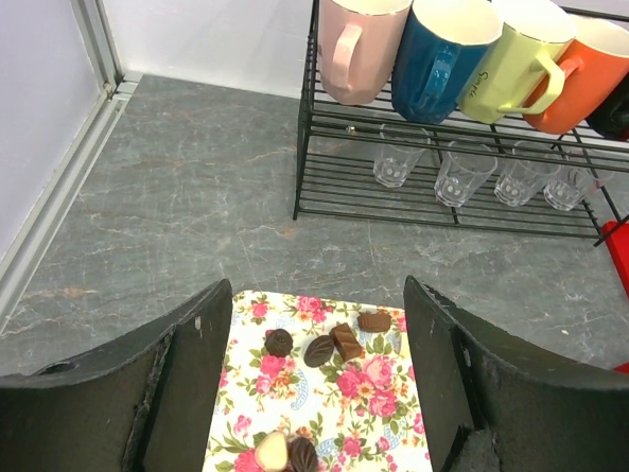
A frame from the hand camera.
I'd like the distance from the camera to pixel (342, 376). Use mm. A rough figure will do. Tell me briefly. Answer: Approximately 416 mm.
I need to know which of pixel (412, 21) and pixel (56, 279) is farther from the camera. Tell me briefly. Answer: Pixel (56, 279), by depth.
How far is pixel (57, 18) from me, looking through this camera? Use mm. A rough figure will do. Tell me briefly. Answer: About 536 mm from the camera.
